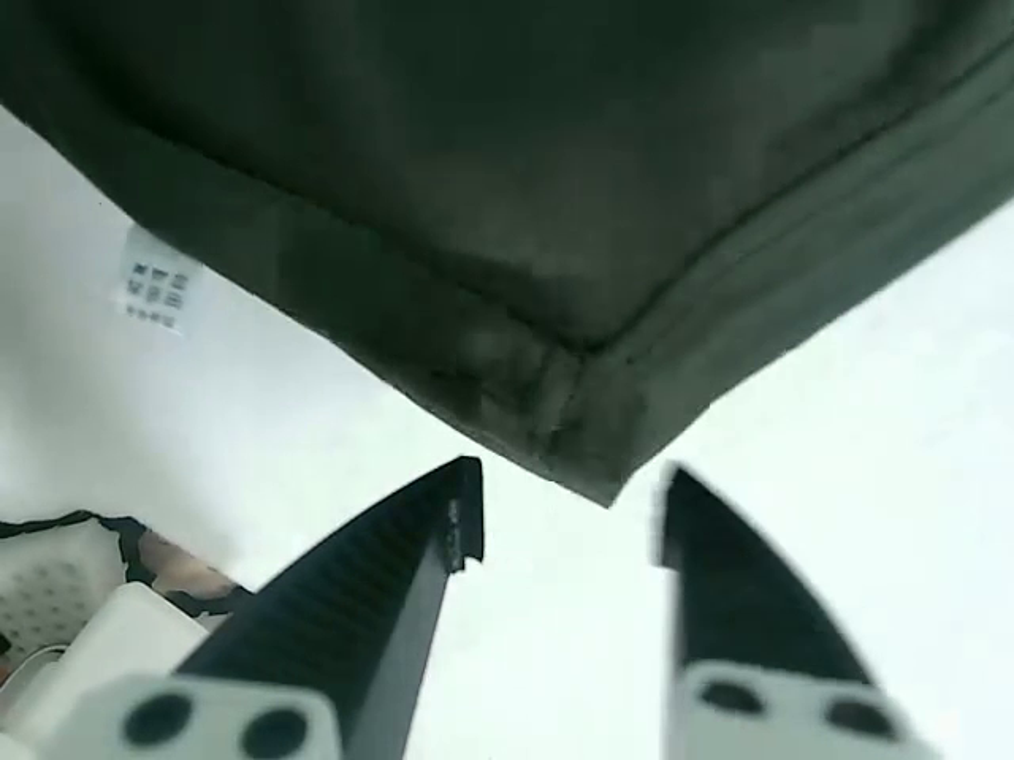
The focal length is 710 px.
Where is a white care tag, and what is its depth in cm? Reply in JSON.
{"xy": [160, 277], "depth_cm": 17.2}
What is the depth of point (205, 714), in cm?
7.1
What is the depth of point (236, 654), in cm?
8.5
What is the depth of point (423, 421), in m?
0.182
